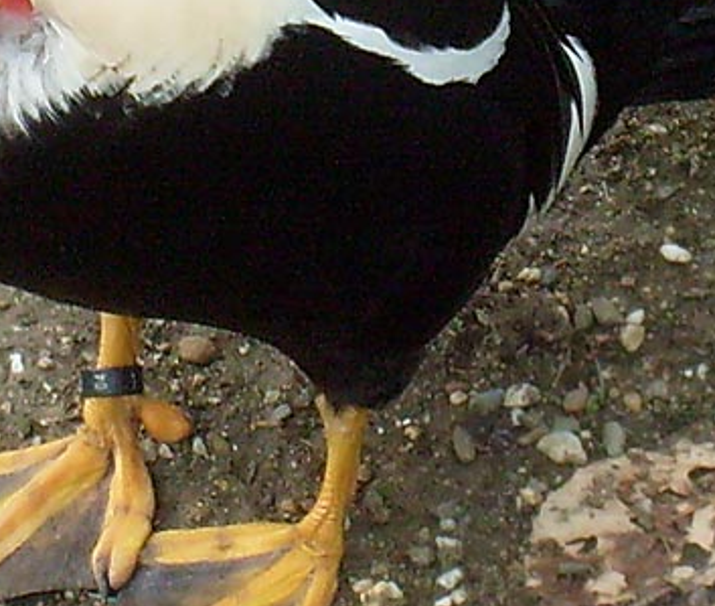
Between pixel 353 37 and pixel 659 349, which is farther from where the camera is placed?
pixel 659 349

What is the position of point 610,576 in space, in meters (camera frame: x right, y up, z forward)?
(0.33, -0.36, 2.74)

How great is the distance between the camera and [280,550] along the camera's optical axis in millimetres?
2787

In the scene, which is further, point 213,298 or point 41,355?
point 41,355

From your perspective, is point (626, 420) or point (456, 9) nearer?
point (456, 9)

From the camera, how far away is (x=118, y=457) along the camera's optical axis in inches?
113

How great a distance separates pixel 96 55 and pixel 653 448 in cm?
124

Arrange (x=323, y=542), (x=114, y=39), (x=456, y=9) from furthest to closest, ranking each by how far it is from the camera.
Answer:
(x=323, y=542) → (x=456, y=9) → (x=114, y=39)

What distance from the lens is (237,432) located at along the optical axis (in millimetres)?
2941

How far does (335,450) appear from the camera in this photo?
8.94ft

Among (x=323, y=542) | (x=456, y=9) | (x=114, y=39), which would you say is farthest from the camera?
(x=323, y=542)

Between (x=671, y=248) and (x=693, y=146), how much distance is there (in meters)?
0.18

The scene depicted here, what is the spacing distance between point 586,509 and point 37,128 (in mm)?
1140

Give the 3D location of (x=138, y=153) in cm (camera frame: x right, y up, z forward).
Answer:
(-21, 14, 197)

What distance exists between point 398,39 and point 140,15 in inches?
14.6

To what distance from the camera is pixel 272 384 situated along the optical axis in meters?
2.96

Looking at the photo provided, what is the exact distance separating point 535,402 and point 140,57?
1167 mm

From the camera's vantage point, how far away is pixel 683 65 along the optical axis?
282 centimetres

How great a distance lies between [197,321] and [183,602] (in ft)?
1.81

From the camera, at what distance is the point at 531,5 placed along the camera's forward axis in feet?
8.37

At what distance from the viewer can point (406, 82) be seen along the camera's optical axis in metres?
2.16

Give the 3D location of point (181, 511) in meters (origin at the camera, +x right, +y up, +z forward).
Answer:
(-0.25, -0.29, 2.90)

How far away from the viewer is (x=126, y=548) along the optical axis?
9.20 ft
